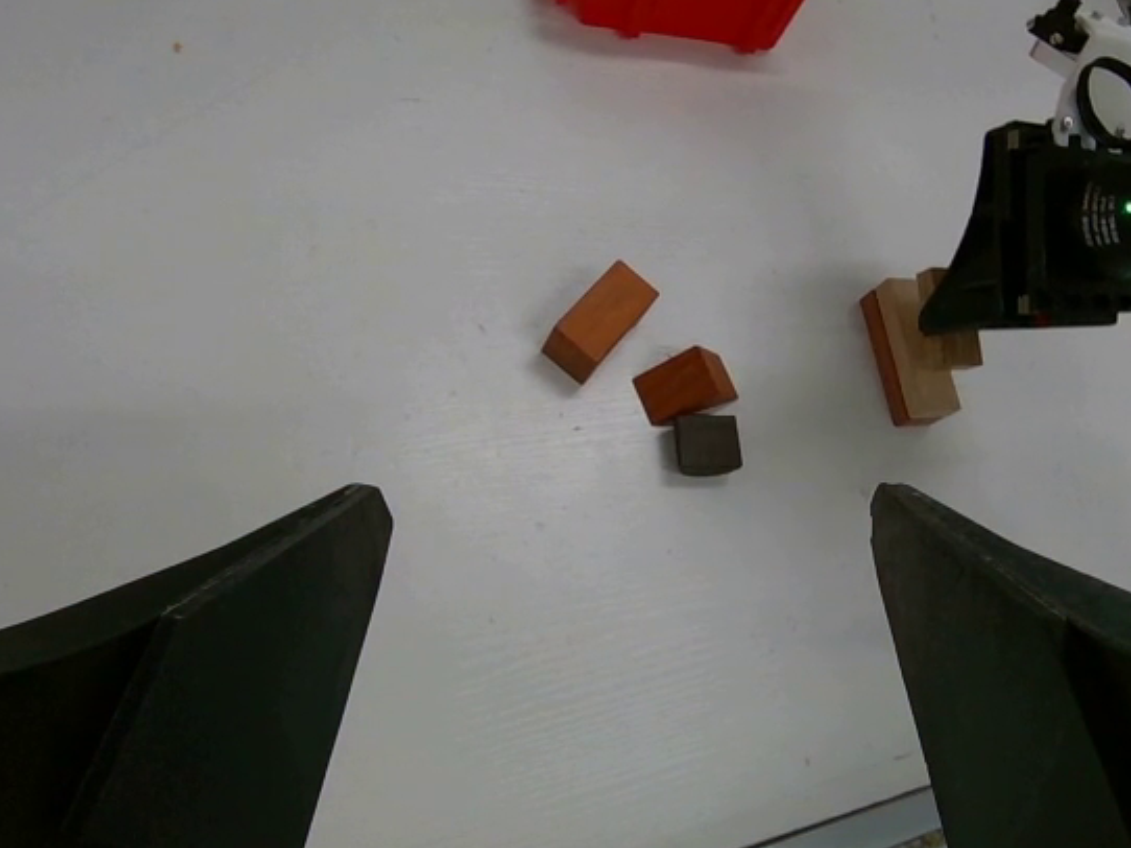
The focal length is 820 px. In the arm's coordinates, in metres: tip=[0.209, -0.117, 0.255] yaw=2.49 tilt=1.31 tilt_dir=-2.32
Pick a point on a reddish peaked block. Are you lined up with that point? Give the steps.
Reddish peaked block: pixel (685, 385)
Where the gripper would land if lowered straight down: (457, 656)
Offset right in the picture ≈ 0.106 m
Offset up in the picture ≈ 0.141 m
Picture right, in the arm's axes = (cos(yaw), sin(yaw)) = (cos(2.49), sin(2.49)) = (-0.795, 0.606)
Picture up, in the arm's axes = (-sin(yaw), cos(yaw)) = (-0.606, -0.795)
Move = offset right × picture right + offset up × picture up = 0.106 × (-0.795, 0.606) + 0.141 × (-0.606, -0.795) = (-0.170, -0.048) m
Target = tip + move = (0.209, -0.117) + (-0.170, -0.048) = (0.039, -0.165) m
Length of the move = √((-0.170)² + (-0.048)²) = 0.177 m
Lined up (within 0.02 m)? 0.177 ≥ 0.02, so no
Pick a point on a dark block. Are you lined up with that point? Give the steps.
Dark block: pixel (708, 445)
Where the gripper would land if lowered straight down: (457, 656)
Offset right in the picture ≈ 0.120 m
Offset up in the picture ≈ 0.110 m
Picture right, in the arm's axes = (cos(yaw), sin(yaw)) = (cos(2.49), sin(2.49)) = (-0.795, 0.606)
Picture up, in the arm's axes = (-sin(yaw), cos(yaw)) = (-0.606, -0.795)
Move = offset right × picture right + offset up × picture up = 0.120 × (-0.795, 0.606) + 0.110 × (-0.606, -0.795) = (-0.162, -0.015) m
Target = tip + move = (0.209, -0.117) + (-0.162, -0.015) = (0.047, -0.132) m
Length of the move = √((-0.162)² + (-0.015)²) = 0.163 m
Lined up (within 0.02 m)? 0.163 ≥ 0.02, so no
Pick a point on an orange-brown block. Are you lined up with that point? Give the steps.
Orange-brown block: pixel (604, 320)
Where the gripper would land if lowered straight down: (457, 656)
Offset right in the picture ≈ 0.057 m
Offset up in the picture ≈ 0.166 m
Picture right, in the arm's axes = (cos(yaw), sin(yaw)) = (cos(2.49), sin(2.49)) = (-0.795, 0.606)
Picture up, in the arm's axes = (-sin(yaw), cos(yaw)) = (-0.606, -0.795)
Move = offset right × picture right + offset up × picture up = 0.057 × (-0.795, 0.606) + 0.166 × (-0.606, -0.795) = (-0.146, -0.097) m
Target = tip + move = (0.209, -0.117) + (-0.146, -0.097) = (0.063, -0.214) m
Length of the move = √((-0.146)² + (-0.097)²) = 0.175 m
Lined up (within 0.02 m)? 0.175 ≥ 0.02, so no
